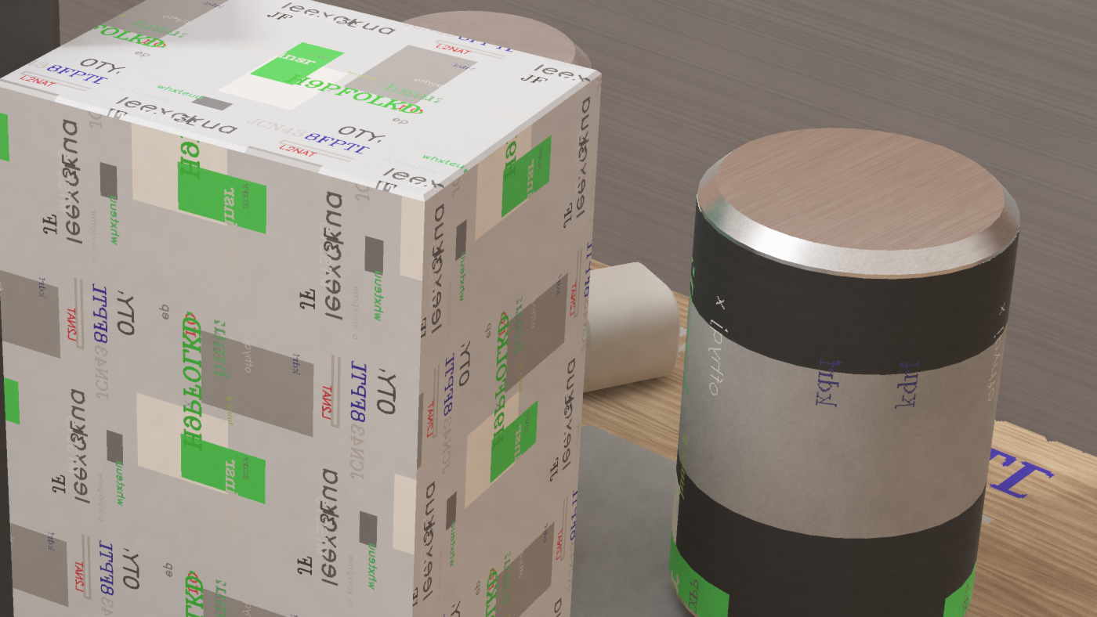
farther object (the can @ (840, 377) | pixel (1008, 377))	pixel (1008, 377)
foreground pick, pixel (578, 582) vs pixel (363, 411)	pixel (363, 411)
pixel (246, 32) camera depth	582 mm
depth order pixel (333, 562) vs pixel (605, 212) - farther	pixel (605, 212)
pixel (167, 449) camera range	572 mm
